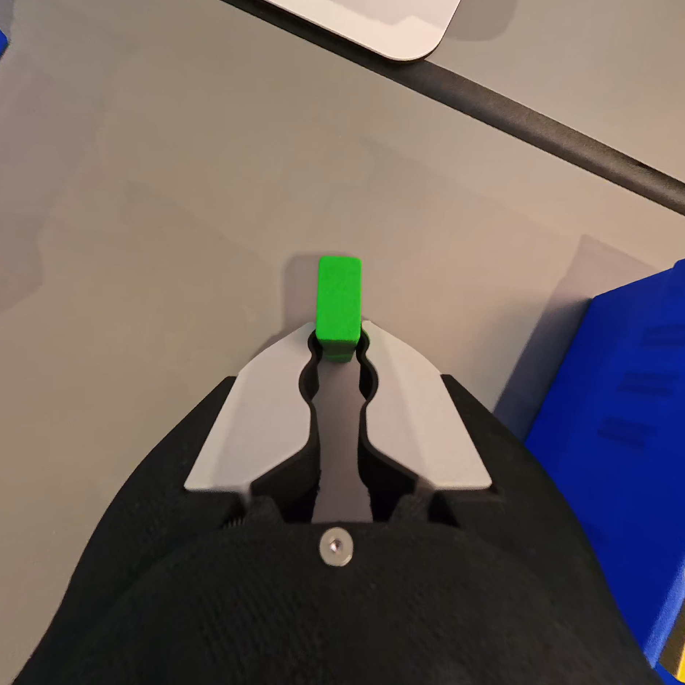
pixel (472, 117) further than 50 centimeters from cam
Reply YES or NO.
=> NO
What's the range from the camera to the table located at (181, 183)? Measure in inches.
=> around 7.6 inches
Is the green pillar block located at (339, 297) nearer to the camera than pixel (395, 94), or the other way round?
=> the green pillar block located at (339, 297)
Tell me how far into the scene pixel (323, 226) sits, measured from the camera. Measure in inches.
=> around 7.6 inches
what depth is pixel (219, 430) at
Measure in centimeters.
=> around 7.6 centimeters
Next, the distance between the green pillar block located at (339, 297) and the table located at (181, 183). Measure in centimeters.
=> around 16.8 centimeters
